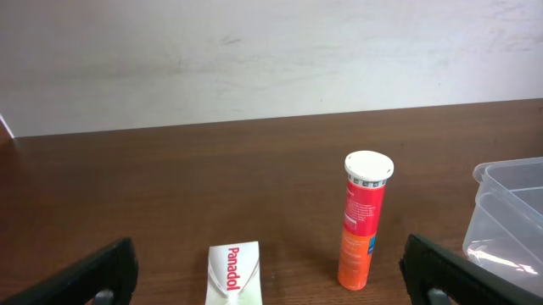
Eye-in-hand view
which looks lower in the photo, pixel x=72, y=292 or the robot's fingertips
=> Pixel x=72, y=292 is lower in the photo.
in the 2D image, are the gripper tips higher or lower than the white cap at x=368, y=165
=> The gripper tips are lower in the 2D image.
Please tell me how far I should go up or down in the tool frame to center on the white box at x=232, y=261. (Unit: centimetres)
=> For the arm to point straight at the white box at x=232, y=261, its up/down shift in the gripper frame is 13.3 cm down.
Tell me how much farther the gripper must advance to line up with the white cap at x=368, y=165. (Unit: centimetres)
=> Approx. 10.5 cm.
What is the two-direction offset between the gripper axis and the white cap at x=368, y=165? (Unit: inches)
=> Move 2.8 in to the right and 0.9 in down.
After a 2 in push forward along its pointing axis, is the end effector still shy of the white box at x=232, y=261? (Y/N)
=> Y
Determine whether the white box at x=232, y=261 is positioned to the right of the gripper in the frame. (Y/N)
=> N
